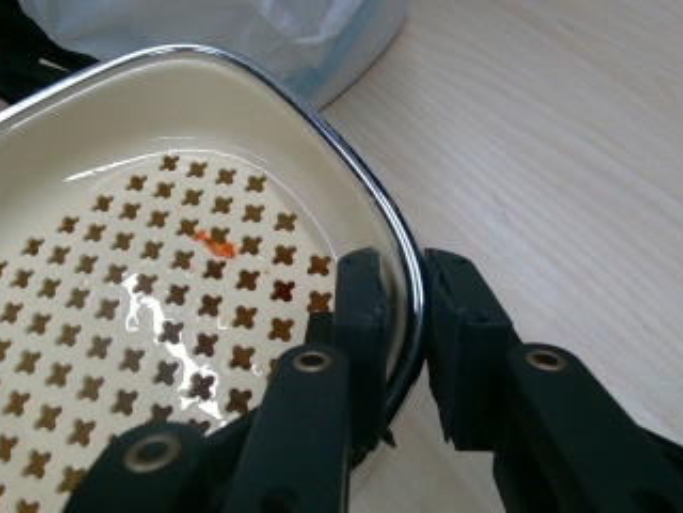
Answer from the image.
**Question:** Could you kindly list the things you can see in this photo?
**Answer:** I can see a cream perforated container with a shiny rim, a small orange scrap, black gripper jaws, a pale wood-grain surface, some translucent plastic and a dark item at the upper left.

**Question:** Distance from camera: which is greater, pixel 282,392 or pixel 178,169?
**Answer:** pixel 178,169

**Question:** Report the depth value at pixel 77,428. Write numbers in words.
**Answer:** twelve centimetres

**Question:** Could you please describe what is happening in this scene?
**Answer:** A black gripper has its two jaws on either side of the rim of a cream-coloured container with a perforated base, which has a small orange scrap on it. The container is over a pale wood-grain surface, and something covered in translucent plastic is visible behind it.

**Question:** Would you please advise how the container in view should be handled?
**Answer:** Please grip it firmly by the rim and keep it level, as its surface looks wet and there is a loose bit inside.

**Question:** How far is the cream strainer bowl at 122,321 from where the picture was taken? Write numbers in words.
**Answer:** thirteen centimetres

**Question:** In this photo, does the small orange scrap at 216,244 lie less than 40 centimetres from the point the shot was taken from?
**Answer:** yep

